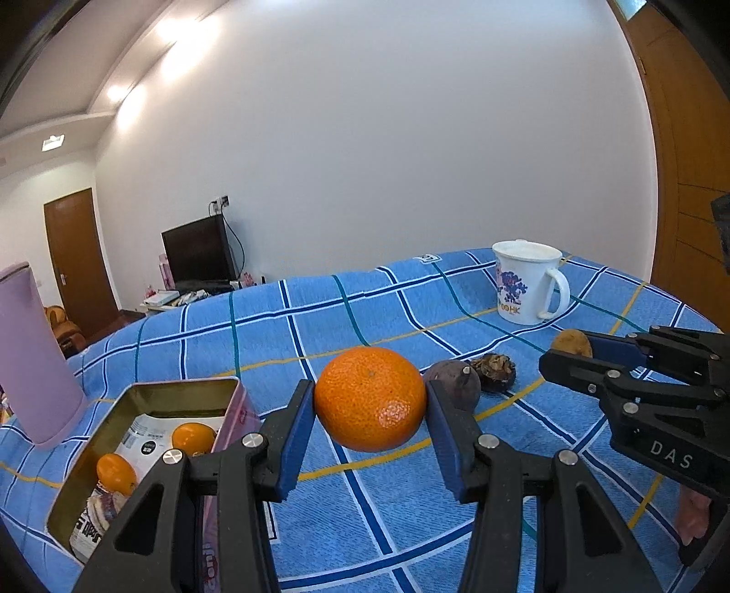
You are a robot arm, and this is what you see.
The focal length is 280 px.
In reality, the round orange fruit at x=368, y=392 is 4.5 cm wide.
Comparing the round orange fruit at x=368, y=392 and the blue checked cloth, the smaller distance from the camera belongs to the round orange fruit.
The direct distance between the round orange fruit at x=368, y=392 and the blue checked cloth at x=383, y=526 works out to 10.4 cm.
